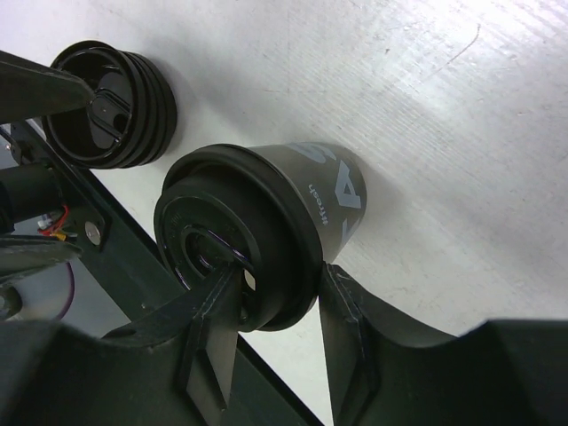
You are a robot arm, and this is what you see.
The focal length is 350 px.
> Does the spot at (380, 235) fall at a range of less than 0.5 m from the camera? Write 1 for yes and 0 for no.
1
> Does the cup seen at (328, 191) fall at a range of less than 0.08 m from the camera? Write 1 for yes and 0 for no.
0
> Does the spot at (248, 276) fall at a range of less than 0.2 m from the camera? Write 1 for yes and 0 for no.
1
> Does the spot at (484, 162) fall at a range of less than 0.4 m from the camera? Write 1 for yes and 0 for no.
1
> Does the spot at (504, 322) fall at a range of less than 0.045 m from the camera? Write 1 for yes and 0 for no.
1
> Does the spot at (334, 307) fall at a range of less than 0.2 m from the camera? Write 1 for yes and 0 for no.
1
